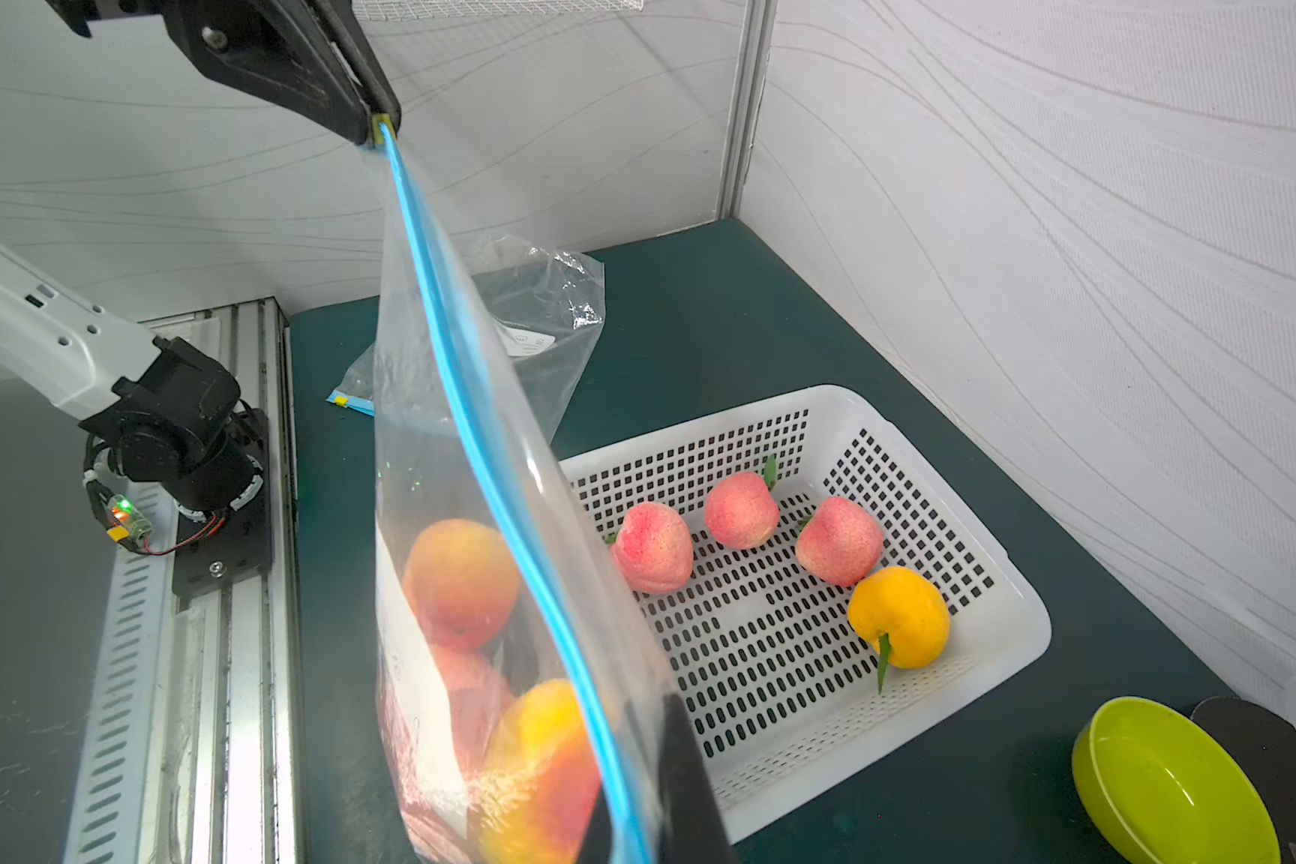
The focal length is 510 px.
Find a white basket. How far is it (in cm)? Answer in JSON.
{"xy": [772, 664], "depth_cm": 43.8}
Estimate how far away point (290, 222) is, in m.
0.637
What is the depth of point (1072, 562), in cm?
53.5
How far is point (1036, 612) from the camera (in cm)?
37.9
